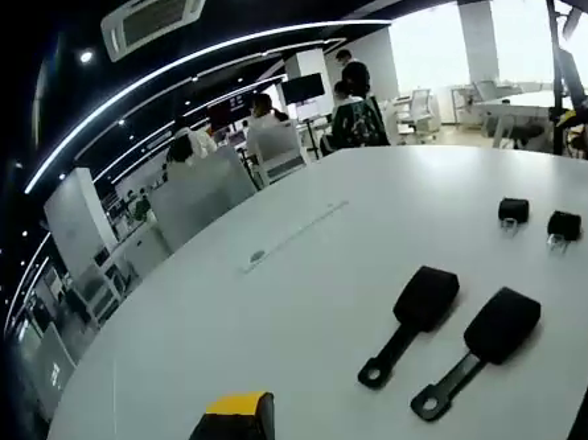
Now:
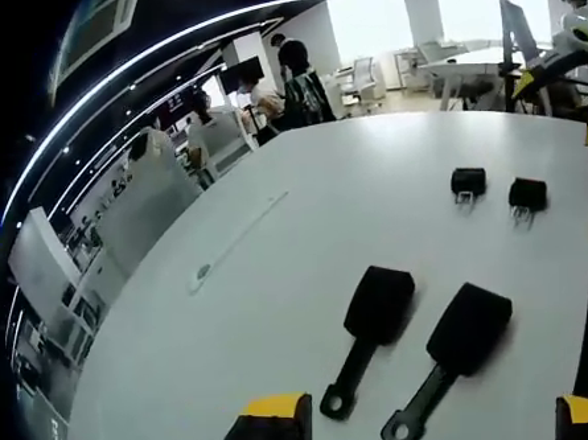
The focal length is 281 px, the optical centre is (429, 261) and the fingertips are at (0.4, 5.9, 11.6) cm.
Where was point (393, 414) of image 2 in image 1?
[424, 387]
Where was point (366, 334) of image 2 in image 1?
[411, 321]
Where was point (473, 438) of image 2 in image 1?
[495, 416]
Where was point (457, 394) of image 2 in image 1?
[485, 378]
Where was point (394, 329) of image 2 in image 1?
[436, 319]
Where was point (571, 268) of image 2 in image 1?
out of view
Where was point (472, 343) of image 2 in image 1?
[504, 336]
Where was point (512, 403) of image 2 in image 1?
[533, 391]
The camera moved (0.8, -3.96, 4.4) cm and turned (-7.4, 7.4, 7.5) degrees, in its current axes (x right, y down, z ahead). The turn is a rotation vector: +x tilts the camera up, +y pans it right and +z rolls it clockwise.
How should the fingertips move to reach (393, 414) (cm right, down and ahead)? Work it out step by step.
Match in image 1: (424, 387)
Lens distortion: too large to triangulate
Depth ≈ 20.3 cm
Right of the camera ≈ -3.0 cm
Down from the camera ≈ 12.4 cm
From the fingertips = (right, down, depth) - fingertips = (-3.0, 12.4, 20.3) - (0.4, 5.9, 11.6) = (-3.4, 6.5, 8.7) cm
Is that point where the fingertips would close? no
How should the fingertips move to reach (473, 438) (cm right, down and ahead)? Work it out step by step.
Match in image 1: (495, 416)
Lens distortion: too large to triangulate
Depth ≈ 18.6 cm
Right of the camera ≈ 3.4 cm
Down from the camera ≈ 13.7 cm
From the fingertips = (right, down, depth) - fingertips = (3.4, 13.7, 18.6) - (0.4, 5.9, 11.6) = (3.0, 7.8, 7.0) cm
Is that point where the fingertips would close? no
